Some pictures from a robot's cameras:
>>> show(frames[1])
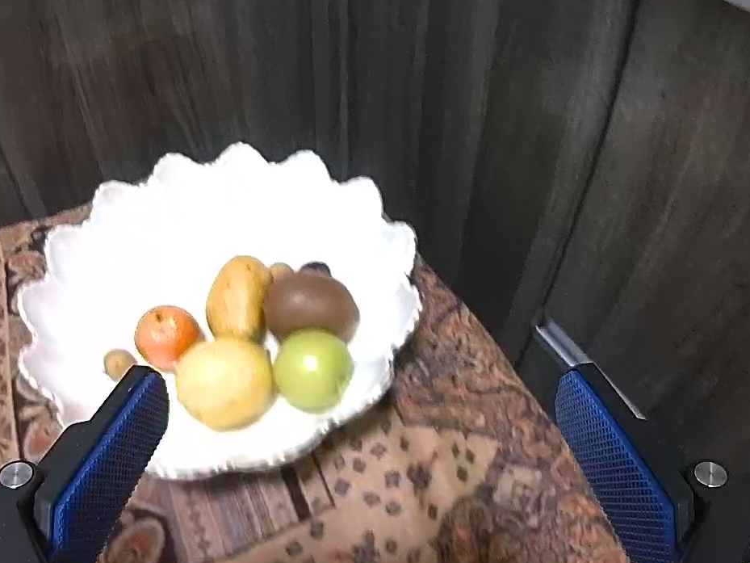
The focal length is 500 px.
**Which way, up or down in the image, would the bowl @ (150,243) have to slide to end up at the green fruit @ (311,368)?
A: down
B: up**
A

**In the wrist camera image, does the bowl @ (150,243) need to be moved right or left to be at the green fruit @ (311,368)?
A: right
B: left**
A

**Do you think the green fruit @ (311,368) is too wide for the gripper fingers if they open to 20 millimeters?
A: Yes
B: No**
A

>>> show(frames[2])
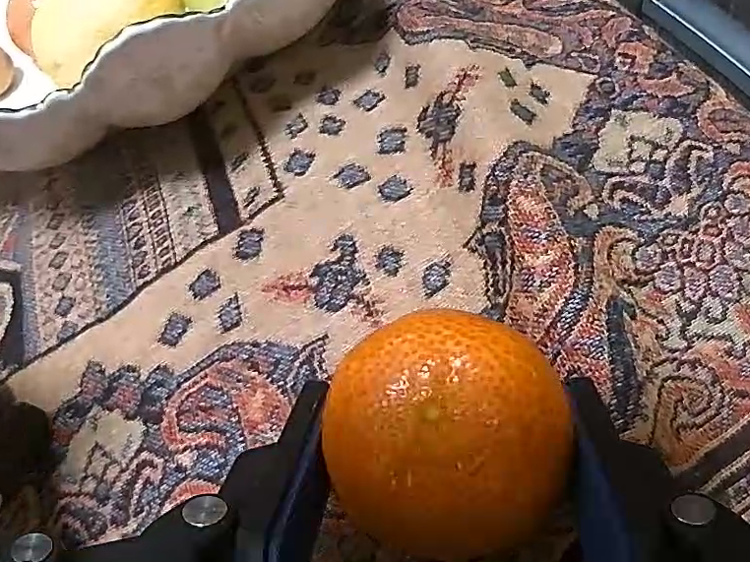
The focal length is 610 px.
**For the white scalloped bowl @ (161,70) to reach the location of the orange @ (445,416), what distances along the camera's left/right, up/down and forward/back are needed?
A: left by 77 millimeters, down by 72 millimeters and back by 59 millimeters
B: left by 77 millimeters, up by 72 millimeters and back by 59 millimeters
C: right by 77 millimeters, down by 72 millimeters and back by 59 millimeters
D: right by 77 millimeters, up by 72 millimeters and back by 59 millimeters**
C

